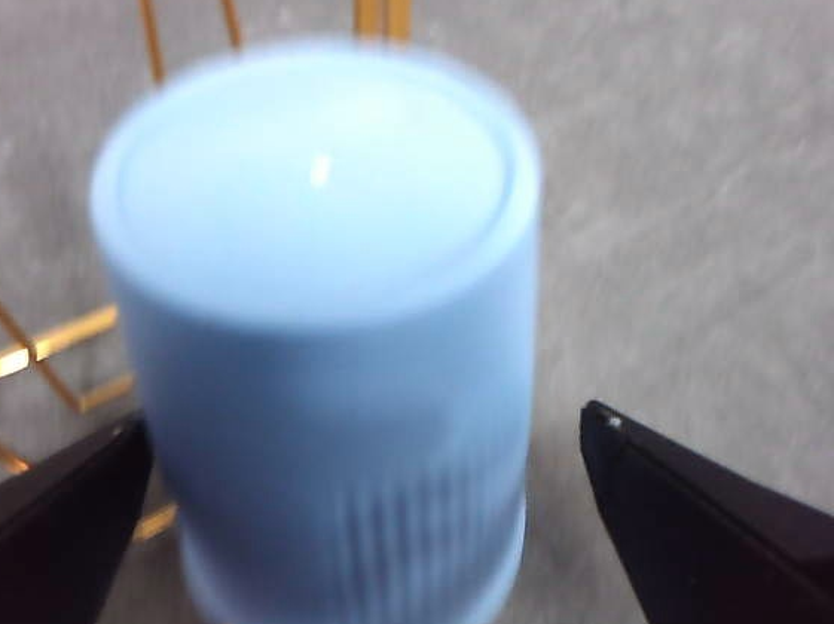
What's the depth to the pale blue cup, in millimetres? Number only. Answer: 83
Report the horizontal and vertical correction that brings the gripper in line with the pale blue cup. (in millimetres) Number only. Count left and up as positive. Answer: 6, 52
